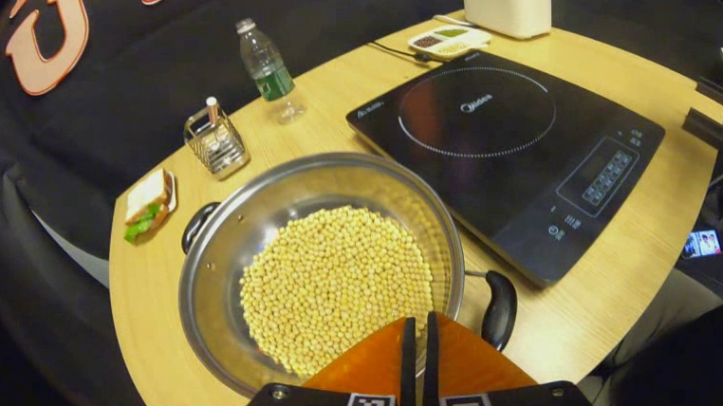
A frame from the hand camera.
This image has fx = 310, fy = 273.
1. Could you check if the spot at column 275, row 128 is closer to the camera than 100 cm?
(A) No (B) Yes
(B)
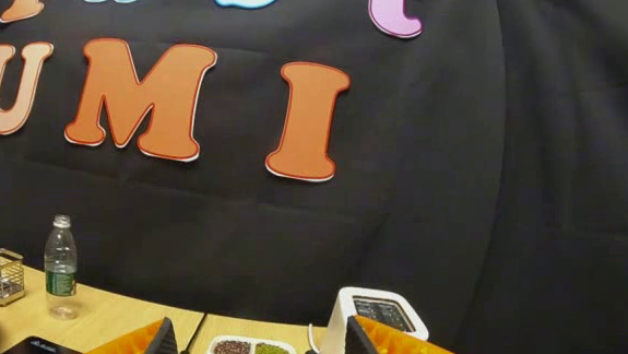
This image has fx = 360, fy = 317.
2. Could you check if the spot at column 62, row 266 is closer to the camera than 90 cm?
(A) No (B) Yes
(B)
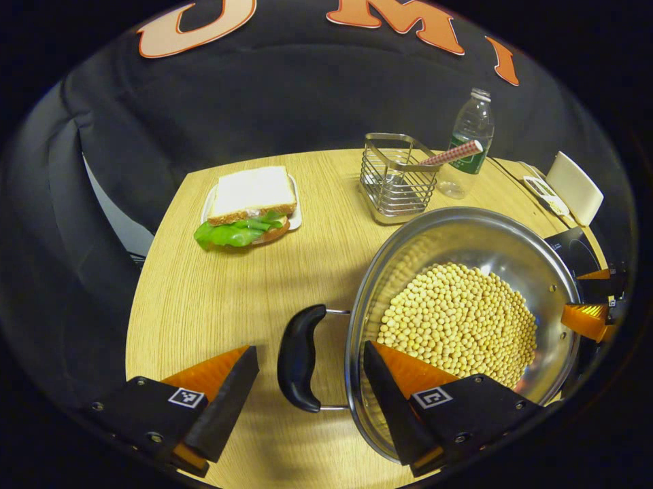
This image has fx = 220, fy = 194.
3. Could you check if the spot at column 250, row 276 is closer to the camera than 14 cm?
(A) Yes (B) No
(B)
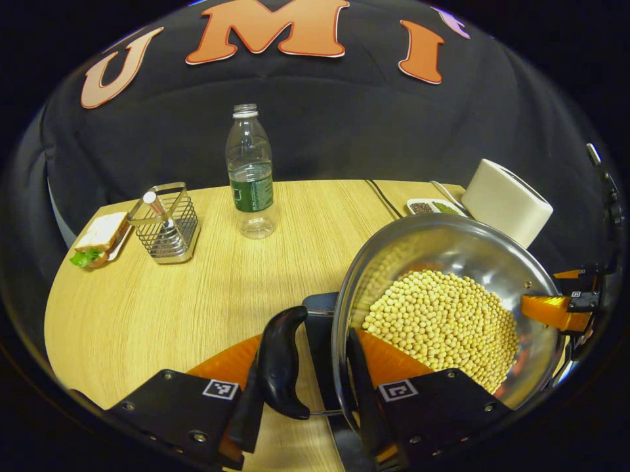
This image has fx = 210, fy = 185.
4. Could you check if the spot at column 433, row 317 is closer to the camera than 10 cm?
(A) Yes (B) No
(B)
